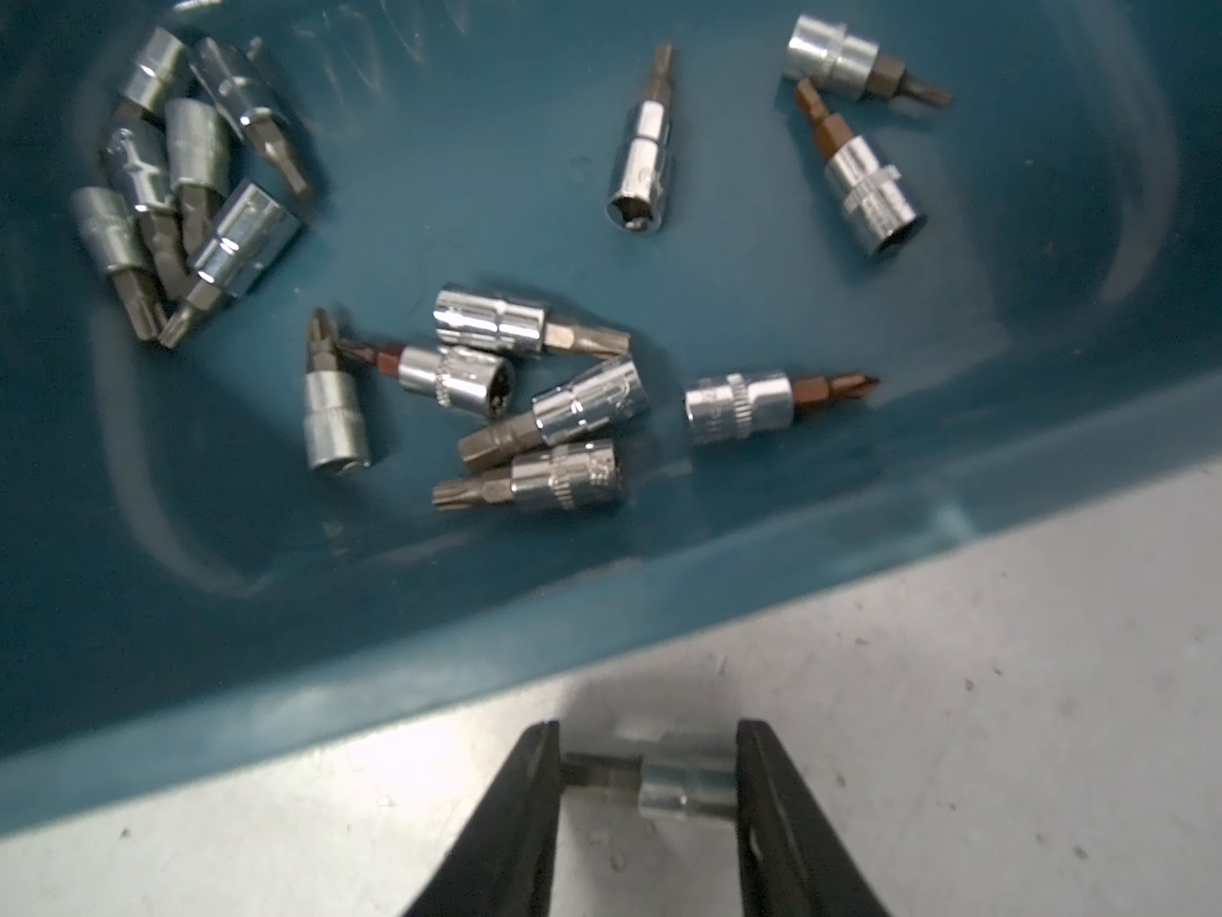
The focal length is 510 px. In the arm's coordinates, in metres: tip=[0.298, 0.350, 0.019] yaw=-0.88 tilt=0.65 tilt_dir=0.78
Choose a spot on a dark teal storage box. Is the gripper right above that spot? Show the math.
Dark teal storage box: pixel (1133, 303)
Spot straight below the gripper: (655, 751)
Gap right in the picture: about 0.092 m
Gap up in the picture: about 0.078 m
Picture right, in the arm's axes = (cos(yaw), sin(yaw)) = (cos(-0.88), sin(-0.88)) = (0.637, -0.771)
Picture up, in the arm's axes = (-sin(yaw), cos(yaw)) = (0.771, 0.637)
Move = gap right * picture right + gap up * picture up = 0.092 * (0.637, -0.771) + 0.078 * (0.771, 0.637) = (0.119, -0.021) m
Goal = tip + move = (0.298, 0.350) + (0.119, -0.021) = (0.417, 0.329) m
Distance to move = sqrt(0.119^2 + (-0.021)^2) = 0.121 m
Lined up (within 0.02 m)? 0.121 >= 0.02, so no
